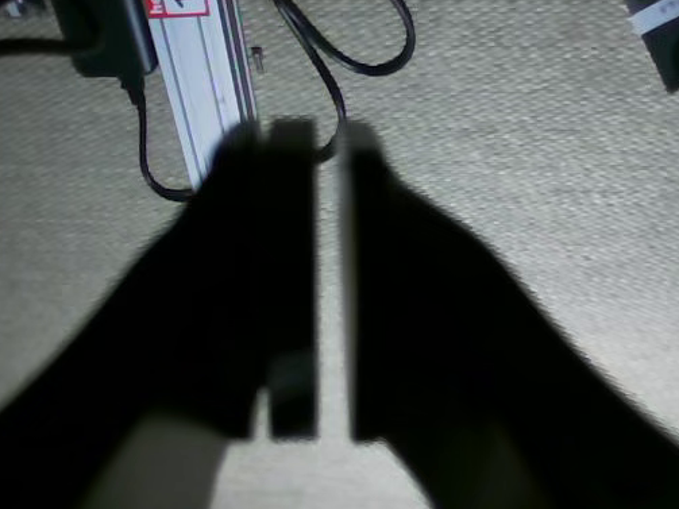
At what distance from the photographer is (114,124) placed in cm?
86.0

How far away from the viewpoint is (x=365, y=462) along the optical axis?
1202 millimetres

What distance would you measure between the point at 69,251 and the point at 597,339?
0.680 m

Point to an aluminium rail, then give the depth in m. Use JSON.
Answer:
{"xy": [195, 54], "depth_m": 0.578}

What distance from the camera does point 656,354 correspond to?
34.88 inches

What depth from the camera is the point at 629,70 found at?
26.64 inches

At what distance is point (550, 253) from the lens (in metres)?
0.805

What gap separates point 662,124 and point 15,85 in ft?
2.281

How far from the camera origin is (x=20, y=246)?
3.223 ft

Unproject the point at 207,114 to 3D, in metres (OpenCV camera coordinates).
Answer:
(-0.110, -0.117, 0.609)

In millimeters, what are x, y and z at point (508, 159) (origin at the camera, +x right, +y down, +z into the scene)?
(168, -95, 743)

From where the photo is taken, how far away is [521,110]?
710 mm

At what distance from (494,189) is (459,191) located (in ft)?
0.116

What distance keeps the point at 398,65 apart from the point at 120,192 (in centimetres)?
41.0

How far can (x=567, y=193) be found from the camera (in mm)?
758
